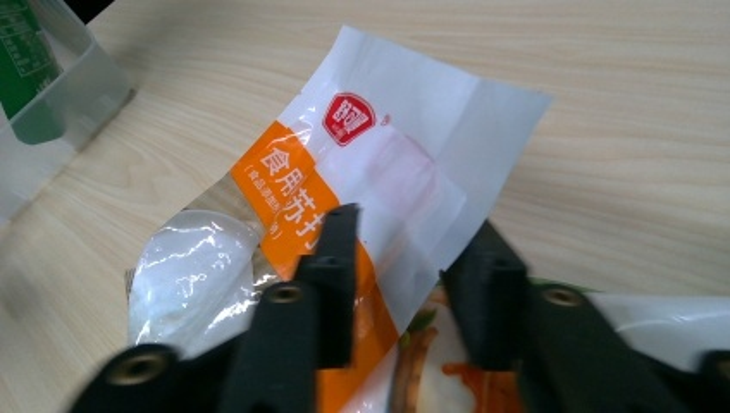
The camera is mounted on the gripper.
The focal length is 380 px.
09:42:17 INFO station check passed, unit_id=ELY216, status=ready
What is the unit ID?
ELY216
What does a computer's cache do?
It keeps often-used data close at hand so it can be read faster.
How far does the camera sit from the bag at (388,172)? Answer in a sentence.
The image puts the bag at (388,172) at a depth of 5.1 inches.
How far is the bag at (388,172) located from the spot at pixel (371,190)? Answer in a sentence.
The estimated distance from the spot at pixel (371,190) to the bag at (388,172) is 0.3 inches.
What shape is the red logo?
The red logo is shaped roughly like a shield with angled corners.
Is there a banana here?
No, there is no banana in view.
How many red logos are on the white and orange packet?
There is one red logo on the packet.
